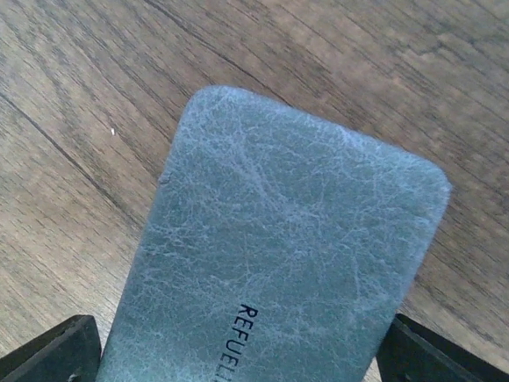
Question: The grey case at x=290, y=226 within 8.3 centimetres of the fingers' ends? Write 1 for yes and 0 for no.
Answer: 1

